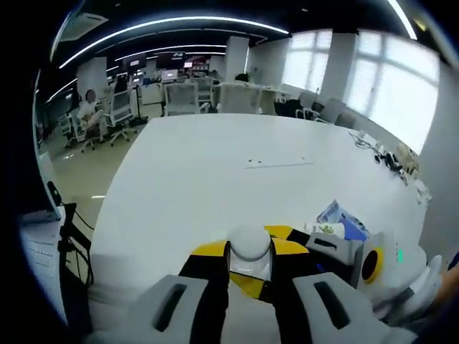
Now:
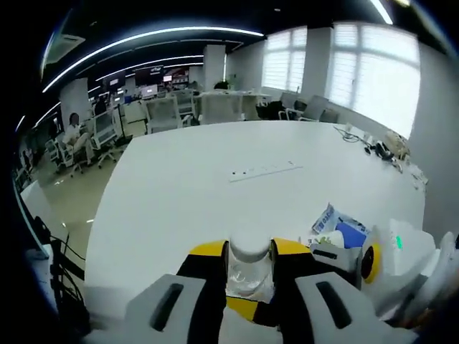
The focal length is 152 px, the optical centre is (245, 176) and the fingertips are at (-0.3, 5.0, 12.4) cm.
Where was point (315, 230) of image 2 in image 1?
[319, 221]
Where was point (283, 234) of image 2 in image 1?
[289, 221]
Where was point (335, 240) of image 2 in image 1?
[337, 231]
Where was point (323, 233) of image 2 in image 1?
[326, 223]
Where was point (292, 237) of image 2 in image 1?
[298, 223]
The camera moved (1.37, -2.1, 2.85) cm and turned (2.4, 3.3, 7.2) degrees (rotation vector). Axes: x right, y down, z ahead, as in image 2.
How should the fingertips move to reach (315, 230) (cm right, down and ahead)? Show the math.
Same point in image 1: (319, 221)
Lens distortion: too large to triangulate
Estimated depth ≈ 30.6 cm
Right of the camera ≈ 16.0 cm
Down from the camera ≈ 12.2 cm
From the fingertips = (right, down, depth) - fingertips = (16.0, 12.2, 30.6) - (-0.3, 5.0, 12.4) = (16.3, 7.2, 18.2) cm
If I closed now, would that point be between the fingertips? no
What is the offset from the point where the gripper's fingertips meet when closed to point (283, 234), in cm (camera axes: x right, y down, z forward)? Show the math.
Same point in image 1: (289, 221)
Lens distortion: too large to triangulate
Estimated depth ≈ 31.1 cm
Right of the camera ≈ 8.5 cm
Down from the camera ≈ 12.8 cm
From the fingertips = (right, down, depth) - fingertips = (8.5, 12.8, 31.1) - (-0.3, 5.0, 12.4) = (8.8, 7.8, 18.7) cm
If I closed now, would that point be between the fingertips? no
